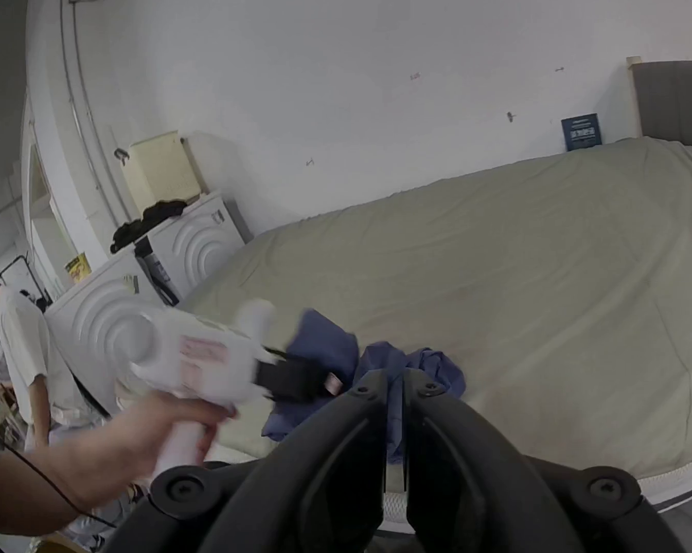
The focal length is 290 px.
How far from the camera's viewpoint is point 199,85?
4.525ft

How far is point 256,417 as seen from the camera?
0.45 m

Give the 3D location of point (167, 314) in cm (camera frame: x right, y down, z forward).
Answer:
(-14.7, 3.3, 21.3)

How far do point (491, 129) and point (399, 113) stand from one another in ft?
1.34

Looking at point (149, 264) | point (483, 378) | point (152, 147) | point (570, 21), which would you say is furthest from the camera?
point (152, 147)

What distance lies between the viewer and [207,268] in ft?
4.83

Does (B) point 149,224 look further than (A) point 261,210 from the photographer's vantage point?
No

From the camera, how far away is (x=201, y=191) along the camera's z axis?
5.765 feet

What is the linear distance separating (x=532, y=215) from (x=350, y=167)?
968mm

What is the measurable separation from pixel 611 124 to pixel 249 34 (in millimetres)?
1803

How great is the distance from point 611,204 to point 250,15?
1734mm

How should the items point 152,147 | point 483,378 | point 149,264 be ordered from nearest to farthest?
1. point 483,378
2. point 149,264
3. point 152,147

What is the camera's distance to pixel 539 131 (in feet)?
3.04

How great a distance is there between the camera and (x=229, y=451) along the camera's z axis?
16.65 inches

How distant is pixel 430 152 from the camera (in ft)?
3.84

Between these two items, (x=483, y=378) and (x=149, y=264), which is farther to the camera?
(x=149, y=264)

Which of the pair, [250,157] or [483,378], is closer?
[483,378]

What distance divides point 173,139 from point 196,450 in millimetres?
1886

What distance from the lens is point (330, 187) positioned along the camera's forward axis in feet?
4.78

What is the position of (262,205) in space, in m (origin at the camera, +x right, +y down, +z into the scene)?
(-0.514, -0.417, 1.692)

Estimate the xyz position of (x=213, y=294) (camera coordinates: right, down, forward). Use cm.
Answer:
(-50.8, 7.6, 105.9)

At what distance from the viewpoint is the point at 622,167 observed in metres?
0.53

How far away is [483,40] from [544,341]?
1.18 meters
